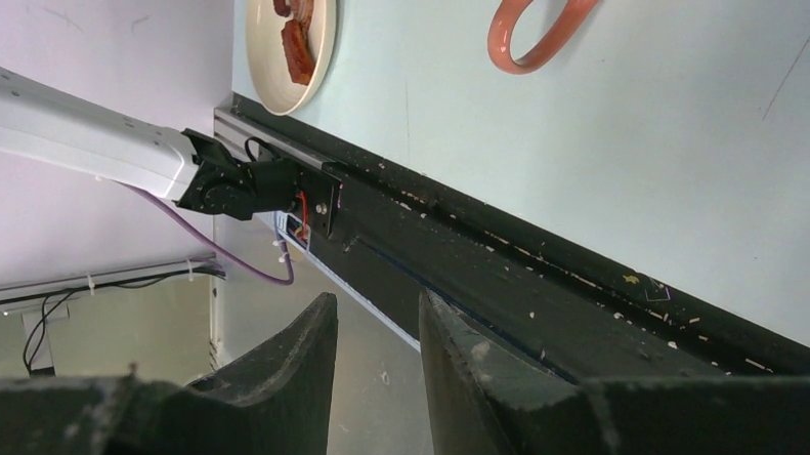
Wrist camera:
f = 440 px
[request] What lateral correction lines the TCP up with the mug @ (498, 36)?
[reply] 0.059 metres right
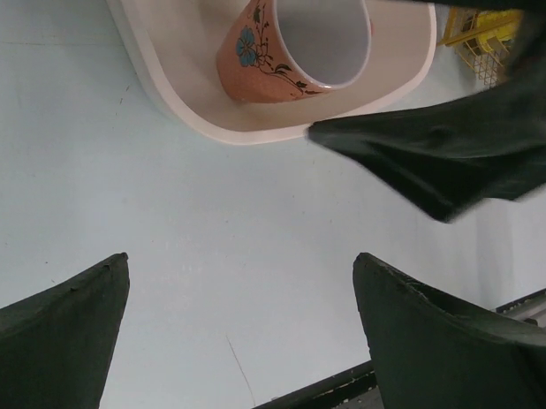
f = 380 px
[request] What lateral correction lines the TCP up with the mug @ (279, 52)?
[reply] 0.023 metres right
